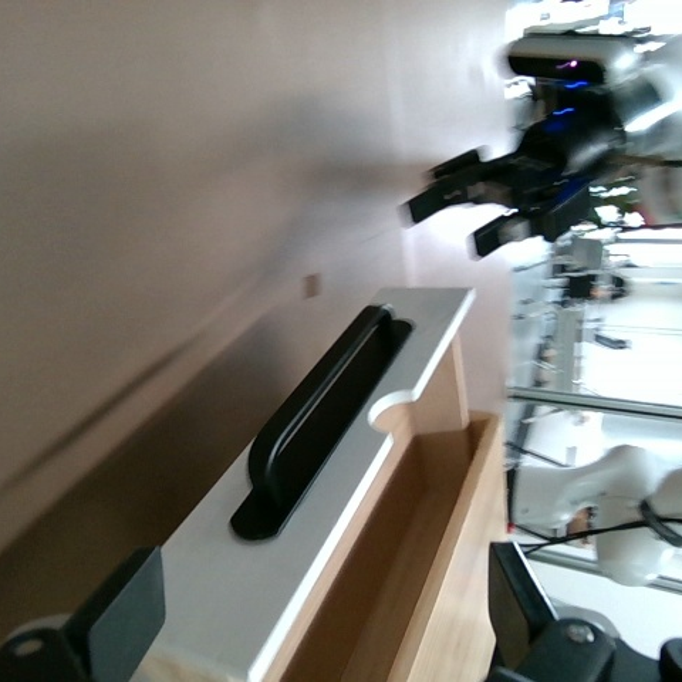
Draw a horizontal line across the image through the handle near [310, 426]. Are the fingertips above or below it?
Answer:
Below
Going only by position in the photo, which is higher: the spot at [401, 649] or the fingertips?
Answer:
The fingertips
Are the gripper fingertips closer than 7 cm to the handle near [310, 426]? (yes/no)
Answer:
No
